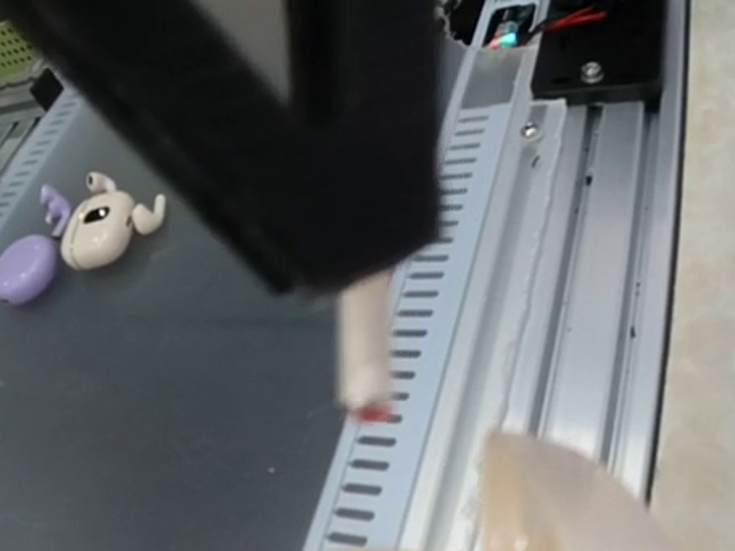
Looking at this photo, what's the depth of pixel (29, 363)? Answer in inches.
18.1 in
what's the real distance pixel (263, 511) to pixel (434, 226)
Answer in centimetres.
28.0 cm
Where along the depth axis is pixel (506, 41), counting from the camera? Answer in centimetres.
48.4 cm
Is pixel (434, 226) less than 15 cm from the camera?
yep
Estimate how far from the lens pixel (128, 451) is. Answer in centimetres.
38.7 cm
